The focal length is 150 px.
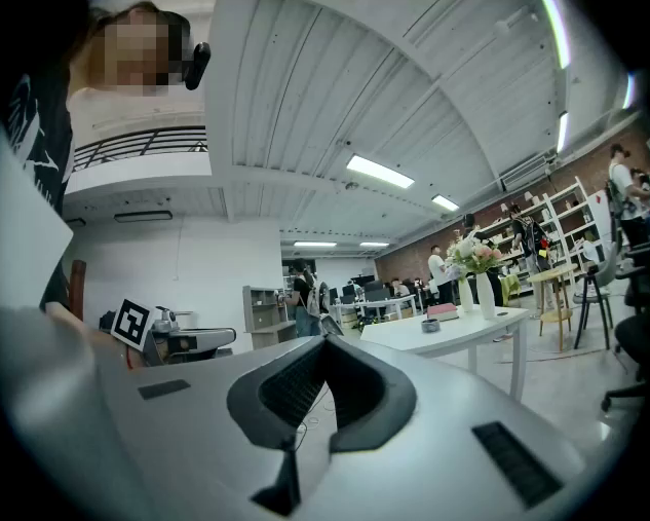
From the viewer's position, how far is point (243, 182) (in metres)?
2.128

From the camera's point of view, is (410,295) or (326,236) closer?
(410,295)

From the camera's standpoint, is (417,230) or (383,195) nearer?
(383,195)

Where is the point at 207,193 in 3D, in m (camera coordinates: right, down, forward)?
(-1.969, -1.122, 2.121)

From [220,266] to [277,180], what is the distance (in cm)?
180.0

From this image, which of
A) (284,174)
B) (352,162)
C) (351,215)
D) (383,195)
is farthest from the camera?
(351,215)

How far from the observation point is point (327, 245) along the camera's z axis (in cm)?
421.0

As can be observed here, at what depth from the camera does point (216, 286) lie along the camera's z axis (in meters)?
2.349

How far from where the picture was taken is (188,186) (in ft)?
5.161

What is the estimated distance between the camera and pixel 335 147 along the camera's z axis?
183.5cm

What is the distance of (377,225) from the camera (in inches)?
177.70

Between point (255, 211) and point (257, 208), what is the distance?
116 millimetres

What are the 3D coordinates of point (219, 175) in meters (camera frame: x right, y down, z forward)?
(-1.341, -1.081, 1.593)

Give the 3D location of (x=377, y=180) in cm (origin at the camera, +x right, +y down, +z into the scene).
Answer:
(96.3, -147.3, 258.1)

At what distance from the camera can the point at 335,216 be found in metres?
3.650

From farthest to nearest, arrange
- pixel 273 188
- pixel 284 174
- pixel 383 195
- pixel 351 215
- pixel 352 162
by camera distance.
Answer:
pixel 351 215 → pixel 383 195 → pixel 273 188 → pixel 284 174 → pixel 352 162

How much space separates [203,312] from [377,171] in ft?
11.231

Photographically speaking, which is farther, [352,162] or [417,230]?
[417,230]

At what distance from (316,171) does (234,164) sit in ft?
3.996

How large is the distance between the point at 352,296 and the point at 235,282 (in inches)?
113.00

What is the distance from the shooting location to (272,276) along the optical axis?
2847 millimetres

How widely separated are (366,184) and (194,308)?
12.246ft

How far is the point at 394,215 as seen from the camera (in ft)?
13.039
